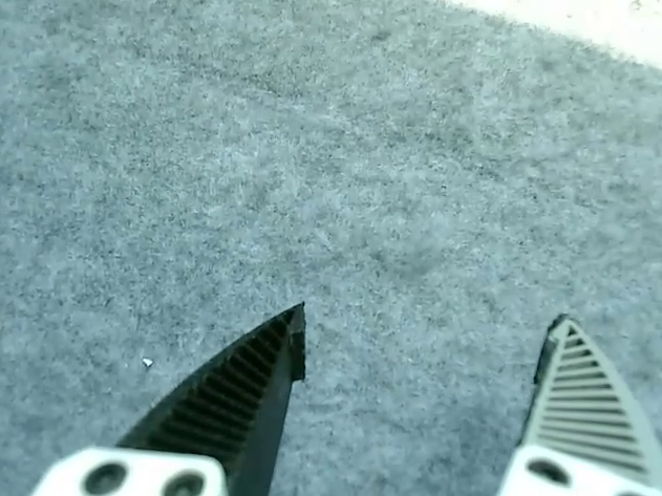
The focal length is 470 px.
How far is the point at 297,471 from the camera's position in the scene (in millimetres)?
138

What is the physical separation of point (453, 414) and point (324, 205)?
0.258ft

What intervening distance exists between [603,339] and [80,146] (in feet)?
0.619

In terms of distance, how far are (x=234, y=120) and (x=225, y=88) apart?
0.046 ft

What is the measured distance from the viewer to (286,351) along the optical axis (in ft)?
0.373

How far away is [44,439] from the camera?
5.63 inches

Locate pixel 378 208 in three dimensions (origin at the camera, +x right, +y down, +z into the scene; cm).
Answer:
(1.6, -1.4, 16.3)

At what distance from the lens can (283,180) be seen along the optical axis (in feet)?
0.547

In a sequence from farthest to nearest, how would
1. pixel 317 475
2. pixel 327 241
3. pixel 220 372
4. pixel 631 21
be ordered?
1. pixel 631 21
2. pixel 327 241
3. pixel 317 475
4. pixel 220 372

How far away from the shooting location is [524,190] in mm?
164

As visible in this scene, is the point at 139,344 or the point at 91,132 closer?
the point at 139,344

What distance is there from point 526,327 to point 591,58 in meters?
0.108

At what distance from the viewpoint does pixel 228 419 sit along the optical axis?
0.089 meters

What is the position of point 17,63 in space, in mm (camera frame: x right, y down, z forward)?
(-120, -71, 182)

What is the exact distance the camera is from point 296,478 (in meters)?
0.138

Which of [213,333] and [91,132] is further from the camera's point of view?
[91,132]

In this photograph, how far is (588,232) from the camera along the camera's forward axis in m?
0.159

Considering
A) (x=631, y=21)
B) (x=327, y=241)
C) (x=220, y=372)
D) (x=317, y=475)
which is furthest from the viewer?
(x=631, y=21)

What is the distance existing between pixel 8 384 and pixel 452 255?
0.482ft

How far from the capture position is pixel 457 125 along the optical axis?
0.172 m

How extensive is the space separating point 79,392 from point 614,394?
14.5 centimetres

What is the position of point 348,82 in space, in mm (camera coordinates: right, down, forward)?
(7, -62, 178)
